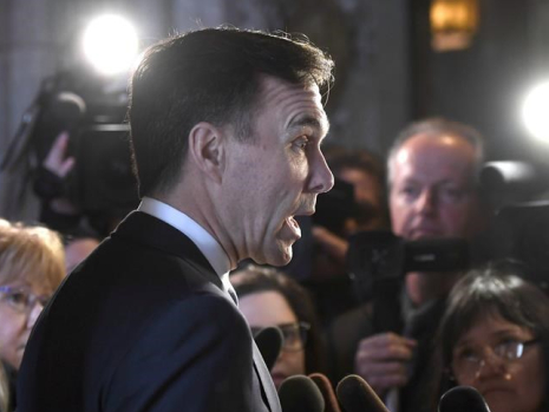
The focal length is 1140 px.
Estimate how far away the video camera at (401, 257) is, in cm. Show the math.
Edges: (346, 261), (470, 261)
True size ≈ 30.2 cm
Size in pixels = 470 - 346 = 124 px
Distance = focal length × true size / size in pixels = 1140 × 30.2 / 124 = 277.6 cm
